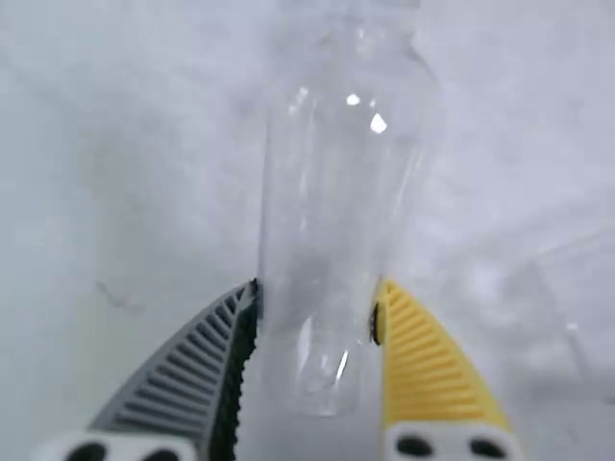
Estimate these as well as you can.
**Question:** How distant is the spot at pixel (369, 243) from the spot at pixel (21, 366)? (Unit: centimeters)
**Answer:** 18.1

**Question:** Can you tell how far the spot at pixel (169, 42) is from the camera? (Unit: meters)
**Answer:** 0.150

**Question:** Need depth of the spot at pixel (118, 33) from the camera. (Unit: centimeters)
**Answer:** 15.2

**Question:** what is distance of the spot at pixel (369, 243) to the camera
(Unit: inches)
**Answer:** 5.8

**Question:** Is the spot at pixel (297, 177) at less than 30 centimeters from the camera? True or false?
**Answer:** True.

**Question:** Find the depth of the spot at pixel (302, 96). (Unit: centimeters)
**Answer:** 13.8

